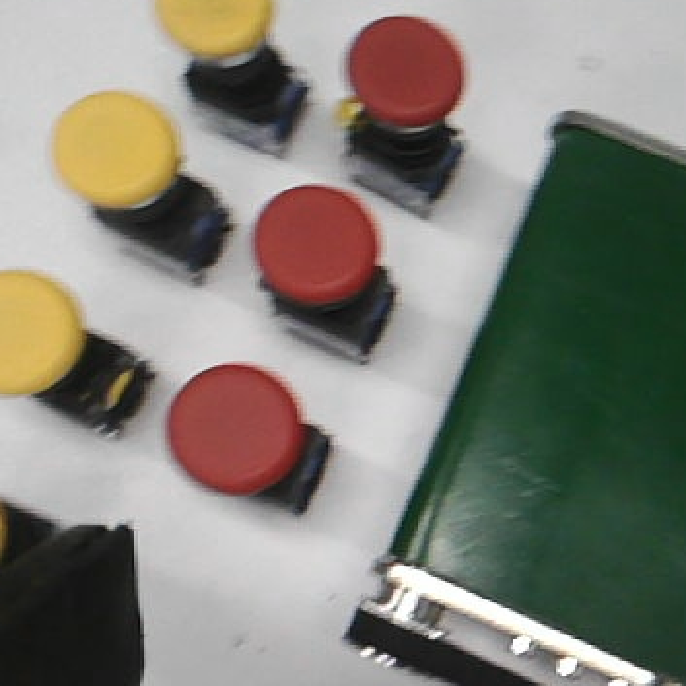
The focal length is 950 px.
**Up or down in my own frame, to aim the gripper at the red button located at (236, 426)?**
Down.

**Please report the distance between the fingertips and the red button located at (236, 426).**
16.5 cm.

